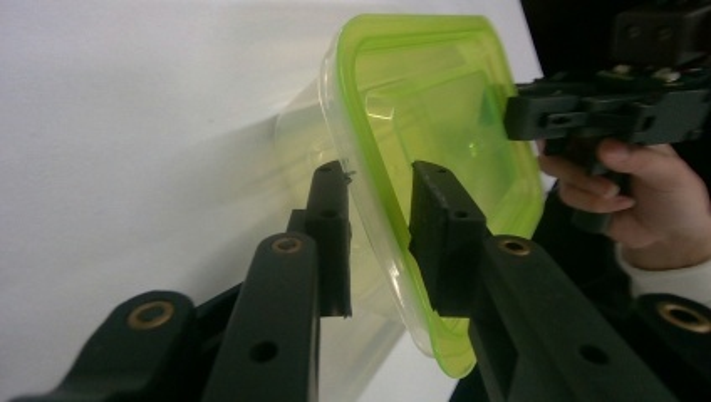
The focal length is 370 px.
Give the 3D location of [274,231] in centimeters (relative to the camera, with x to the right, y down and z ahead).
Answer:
(-2.9, 1.1, 12.8)

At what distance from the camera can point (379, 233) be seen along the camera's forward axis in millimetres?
97

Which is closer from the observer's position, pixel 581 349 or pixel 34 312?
pixel 581 349

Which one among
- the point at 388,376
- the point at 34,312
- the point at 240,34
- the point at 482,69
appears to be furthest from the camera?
the point at 482,69

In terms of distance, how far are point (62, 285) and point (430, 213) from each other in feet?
0.282

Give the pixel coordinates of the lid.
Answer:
(428, 108)

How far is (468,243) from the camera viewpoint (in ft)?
0.249

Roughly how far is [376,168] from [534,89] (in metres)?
0.163

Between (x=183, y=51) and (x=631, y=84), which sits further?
(x=631, y=84)

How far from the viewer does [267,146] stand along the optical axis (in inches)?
5.20

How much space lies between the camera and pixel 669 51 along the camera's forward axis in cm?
21.1

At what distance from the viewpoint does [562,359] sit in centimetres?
4.4

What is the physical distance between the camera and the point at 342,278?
0.250 feet

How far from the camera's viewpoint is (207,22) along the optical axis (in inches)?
4.81

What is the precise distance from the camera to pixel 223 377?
42mm

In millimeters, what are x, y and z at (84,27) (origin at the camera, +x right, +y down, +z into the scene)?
(-71, -46, 95)

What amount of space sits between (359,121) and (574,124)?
161mm

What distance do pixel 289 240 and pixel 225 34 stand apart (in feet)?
0.306
